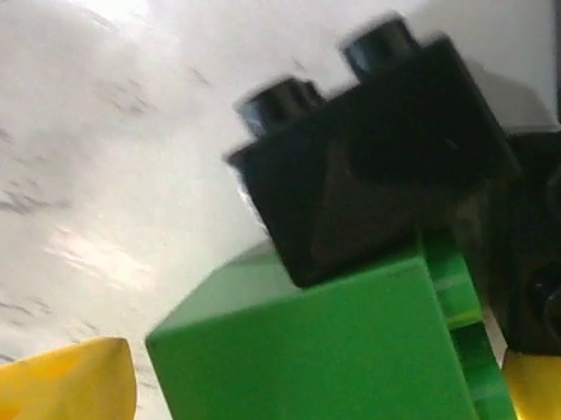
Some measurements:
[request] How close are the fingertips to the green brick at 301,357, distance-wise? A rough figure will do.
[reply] 2 cm.
